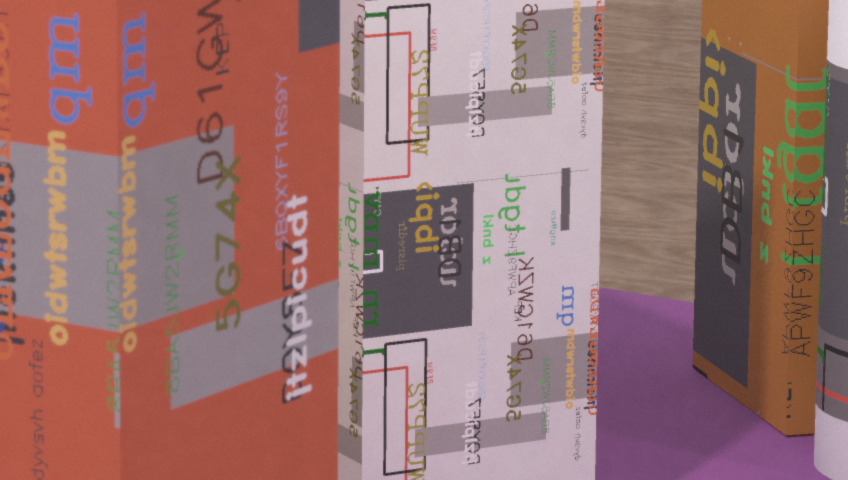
If I'm looking through this camera, how far away is the spot at (680, 292) (centimetres)?
Answer: 330.5 cm
If I'm looking through this camera, how far away is the spot at (283, 371) (centimetres)?
Answer: 53.0 cm
If I'm looking through this camera, how far away is the spot at (697, 77) (centimetres)?
Answer: 326.0 cm
If I'm looking through this camera, how far away is the spot at (385, 443) (centimetres)?
Answer: 82.2 cm
If I'm looking through this camera, how far away is the spot at (617, 187) (centimetres)?
Answer: 330.9 cm
If I'm looking through this camera, how far away is the spot at (561, 45) (centimetres)?
Answer: 82.3 cm
